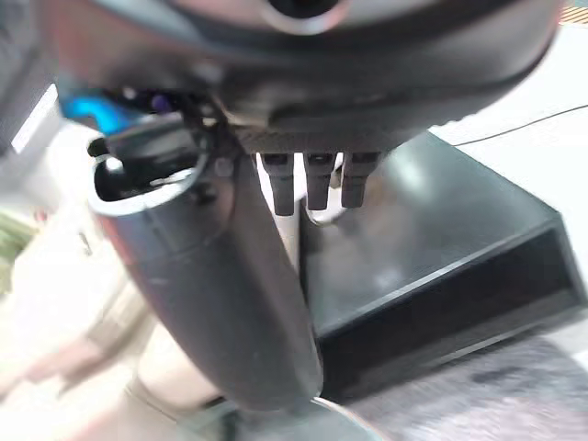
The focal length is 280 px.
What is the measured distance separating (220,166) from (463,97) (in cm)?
4.6

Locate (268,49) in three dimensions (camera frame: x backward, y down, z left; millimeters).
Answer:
(-42, -27, 4)

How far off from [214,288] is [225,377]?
2.8 centimetres

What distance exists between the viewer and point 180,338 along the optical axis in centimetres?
6.8

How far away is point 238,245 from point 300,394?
0.166 feet

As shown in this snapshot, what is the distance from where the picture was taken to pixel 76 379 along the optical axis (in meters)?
0.56

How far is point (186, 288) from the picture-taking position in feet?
0.20

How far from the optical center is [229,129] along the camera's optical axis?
2.25 inches

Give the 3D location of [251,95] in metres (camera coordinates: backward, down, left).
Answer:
(-0.049, -0.024, 0.007)

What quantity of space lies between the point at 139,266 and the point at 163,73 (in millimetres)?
37

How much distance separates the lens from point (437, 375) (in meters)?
0.46

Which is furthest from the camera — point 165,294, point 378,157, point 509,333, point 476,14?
point 509,333

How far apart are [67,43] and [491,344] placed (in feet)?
1.82

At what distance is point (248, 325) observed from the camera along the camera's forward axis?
0.07 meters

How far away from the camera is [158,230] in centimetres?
5.3

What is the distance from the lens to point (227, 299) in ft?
0.20

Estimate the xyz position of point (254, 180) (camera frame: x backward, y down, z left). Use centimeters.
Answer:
(-6.3, -1.1, 0.9)

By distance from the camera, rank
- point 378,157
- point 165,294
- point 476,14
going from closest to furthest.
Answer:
point 476,14 < point 165,294 < point 378,157

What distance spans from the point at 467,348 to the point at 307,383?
47.2 centimetres

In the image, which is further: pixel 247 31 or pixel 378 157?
pixel 378 157

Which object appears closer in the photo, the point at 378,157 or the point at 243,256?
the point at 243,256

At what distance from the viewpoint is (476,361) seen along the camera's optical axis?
1.449 feet
